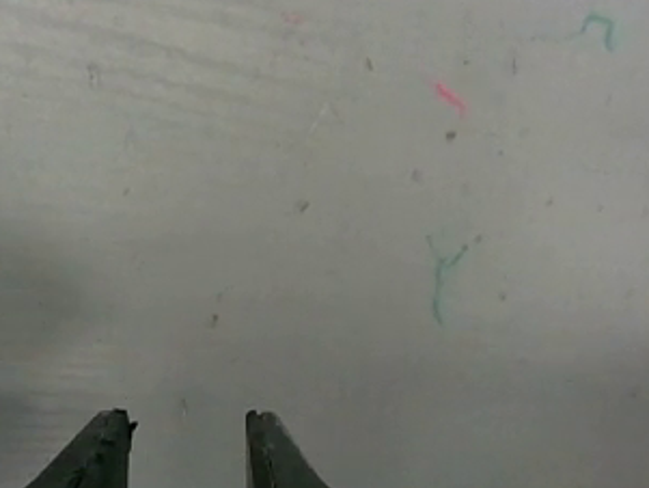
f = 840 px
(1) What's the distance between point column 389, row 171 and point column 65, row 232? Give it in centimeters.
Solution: Best guess: 8.8 cm.
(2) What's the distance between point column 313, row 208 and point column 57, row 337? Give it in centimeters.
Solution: Best guess: 7.1 cm.
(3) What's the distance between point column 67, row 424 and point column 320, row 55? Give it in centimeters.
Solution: Best guess: 10.6 cm.
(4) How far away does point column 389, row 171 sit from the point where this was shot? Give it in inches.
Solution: Point column 389, row 171 sits about 8.9 in away.
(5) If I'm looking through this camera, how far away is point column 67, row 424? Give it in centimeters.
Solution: That's 18.4 cm.
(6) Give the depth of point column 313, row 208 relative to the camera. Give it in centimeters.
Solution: Maybe 21.3 cm.
